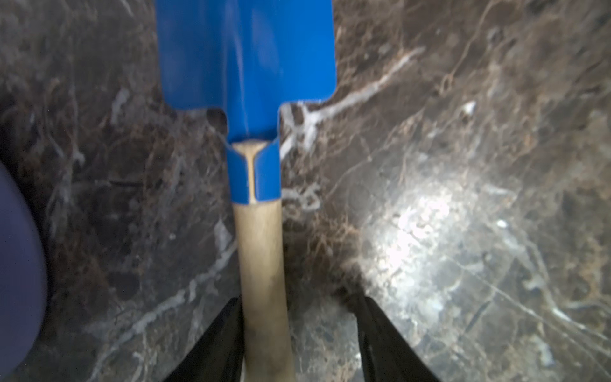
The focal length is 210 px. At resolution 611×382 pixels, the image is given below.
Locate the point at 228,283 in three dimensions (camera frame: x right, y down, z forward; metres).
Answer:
(-0.034, 0.044, 0.101)

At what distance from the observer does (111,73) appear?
89 mm

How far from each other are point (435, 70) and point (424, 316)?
0.095 m

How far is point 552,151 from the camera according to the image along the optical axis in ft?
0.256

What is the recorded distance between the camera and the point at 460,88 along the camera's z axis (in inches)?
3.05

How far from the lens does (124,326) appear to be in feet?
0.368

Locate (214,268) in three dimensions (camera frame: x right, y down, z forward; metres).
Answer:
(-0.040, 0.037, 0.101)

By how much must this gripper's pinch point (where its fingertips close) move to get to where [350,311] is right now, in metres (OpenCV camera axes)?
(0.023, 0.003, 0.002)

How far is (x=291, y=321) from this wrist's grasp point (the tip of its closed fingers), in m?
0.013

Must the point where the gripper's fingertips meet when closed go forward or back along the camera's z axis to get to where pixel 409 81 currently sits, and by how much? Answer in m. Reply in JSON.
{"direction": "back", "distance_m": 0.017}

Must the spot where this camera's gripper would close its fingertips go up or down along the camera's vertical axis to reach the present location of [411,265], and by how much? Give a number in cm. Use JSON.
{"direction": "up", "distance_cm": 1.8}

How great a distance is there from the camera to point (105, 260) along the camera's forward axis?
4.17 inches

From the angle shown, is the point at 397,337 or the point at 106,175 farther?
the point at 106,175

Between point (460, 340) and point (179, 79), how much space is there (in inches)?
6.19

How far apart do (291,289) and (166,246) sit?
0.062m

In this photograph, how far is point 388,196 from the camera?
0.087 meters

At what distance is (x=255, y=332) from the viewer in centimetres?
8.4

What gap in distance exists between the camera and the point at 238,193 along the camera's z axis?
0.256ft

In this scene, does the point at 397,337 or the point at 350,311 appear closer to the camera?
the point at 397,337

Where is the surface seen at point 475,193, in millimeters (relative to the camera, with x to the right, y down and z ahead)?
(69, 3, 83)

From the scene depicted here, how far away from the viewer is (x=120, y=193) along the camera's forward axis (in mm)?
98

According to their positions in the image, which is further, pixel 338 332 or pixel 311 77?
pixel 338 332

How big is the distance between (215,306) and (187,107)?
8.7cm

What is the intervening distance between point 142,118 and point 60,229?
0.070 metres

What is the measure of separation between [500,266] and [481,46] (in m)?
0.080
